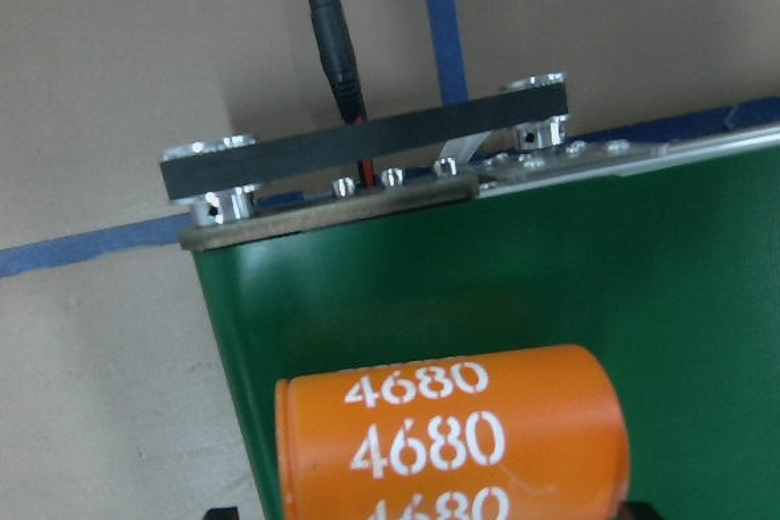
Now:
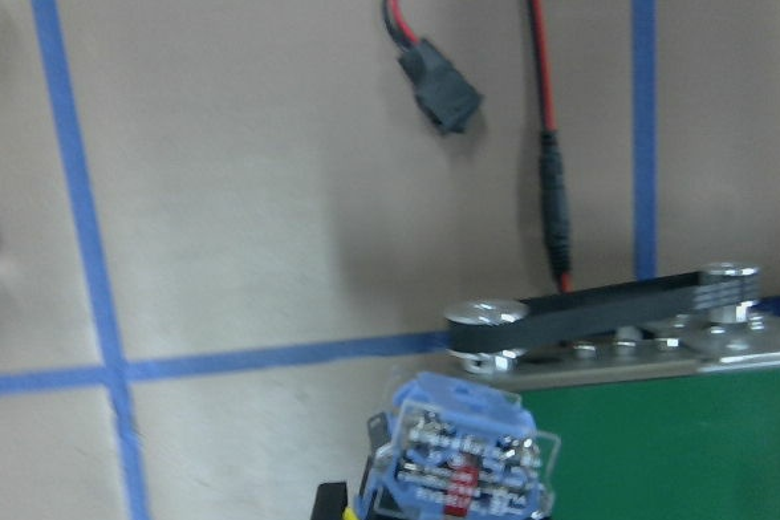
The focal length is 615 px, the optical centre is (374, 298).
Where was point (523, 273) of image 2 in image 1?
[312, 124]
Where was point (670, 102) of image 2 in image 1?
out of view
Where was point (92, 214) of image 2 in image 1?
out of view
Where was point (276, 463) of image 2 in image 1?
[54, 384]
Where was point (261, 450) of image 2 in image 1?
[33, 369]
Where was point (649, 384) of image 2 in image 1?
[418, 215]
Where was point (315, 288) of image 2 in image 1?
[59, 164]
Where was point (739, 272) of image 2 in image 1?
[541, 81]
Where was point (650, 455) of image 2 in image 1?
[435, 307]
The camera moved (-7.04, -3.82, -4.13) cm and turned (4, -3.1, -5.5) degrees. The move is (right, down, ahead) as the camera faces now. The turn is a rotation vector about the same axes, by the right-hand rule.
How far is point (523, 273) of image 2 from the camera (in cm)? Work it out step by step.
Match in image 1: (312, 124)
Lens distortion: small
With the camera's turn undone = (312, 124) rotated by (-4, 3.1, 5.5) degrees = (361, 167)
Shift in x = 361 - 523 = -162 px
Pixels from centre = 361 - 374 = -13 px
Depth = (focal length * move right - pixels from centre * move ahead) / shift = (615 * (-7.04) - (-13) * (-4.13)) / (-162) = (-4329.6 - 53.69) / (-162) = -4383.29 / (-162) = 27.1 cm
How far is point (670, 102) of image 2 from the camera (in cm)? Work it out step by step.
Match in image 1: out of view, so can't triangulate
Estimated depth ≈ 25.9 cm
